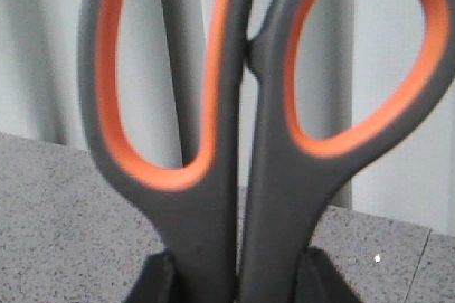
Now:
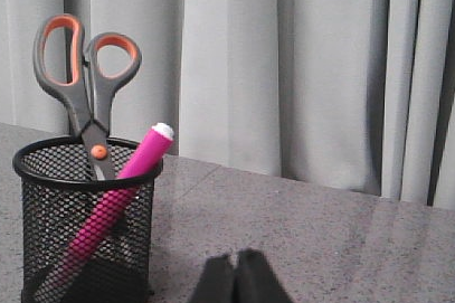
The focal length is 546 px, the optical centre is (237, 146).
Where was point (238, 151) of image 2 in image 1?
out of view
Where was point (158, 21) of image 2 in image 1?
out of view
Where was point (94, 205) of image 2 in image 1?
out of view
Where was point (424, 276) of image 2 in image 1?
out of view
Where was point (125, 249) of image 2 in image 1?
out of view
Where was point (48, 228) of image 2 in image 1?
out of view
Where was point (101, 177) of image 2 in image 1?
out of view
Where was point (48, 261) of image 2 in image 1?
out of view
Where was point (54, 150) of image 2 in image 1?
out of view
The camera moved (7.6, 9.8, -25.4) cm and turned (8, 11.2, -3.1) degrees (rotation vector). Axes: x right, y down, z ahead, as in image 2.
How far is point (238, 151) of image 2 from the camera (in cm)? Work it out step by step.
Same point in image 1: out of view, so can't triangulate
Estimated depth ~ 65.5 cm
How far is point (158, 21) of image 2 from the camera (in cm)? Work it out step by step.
Same point in image 1: out of view, so can't triangulate
Estimated depth ~ 66.6 cm
